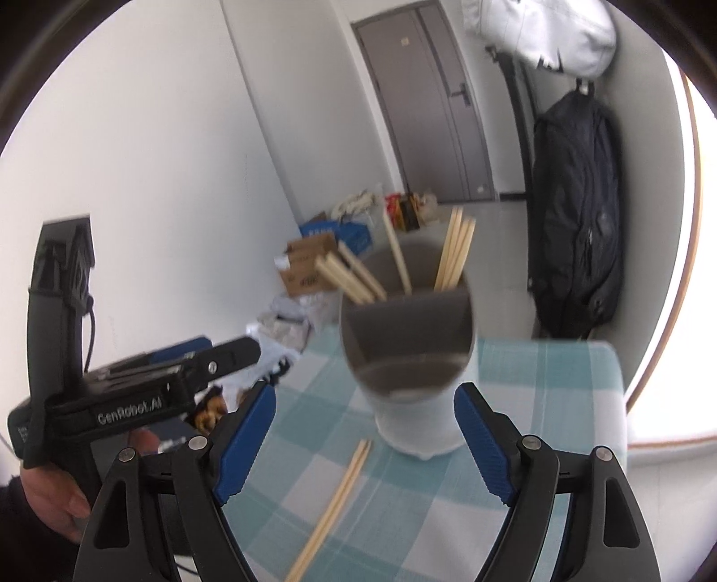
Prompt: Estimate the distance between the camera and the spot at pixel (346, 141). (Unit: centimetres) Digits only.
Response: 170.4

Prompt: Give the range difference of the spot at pixel (172, 211) relative to the spot at pixel (393, 476). (Unit: centimetres) Digits only.
Response: 55.5

Prompt: How far from the camera would you say the spot at pixel (476, 197) is? (Unit: centimetres) Digits only.
Response: 216.7

Prompt: At what distance from the camera does the spot at pixel (454, 534) appear? (Unit: centimetres) Digits only.
Response: 16.7

Prompt: Pick the farther one: the spot at pixel (274, 481) or the spot at pixel (236, 203).
Response: spot at pixel (236, 203)

Prompt: Please give distance of the spot at pixel (236, 203) from the spot at pixel (274, 481). (Unit: centimetres) Digits only.
Response: 111.9

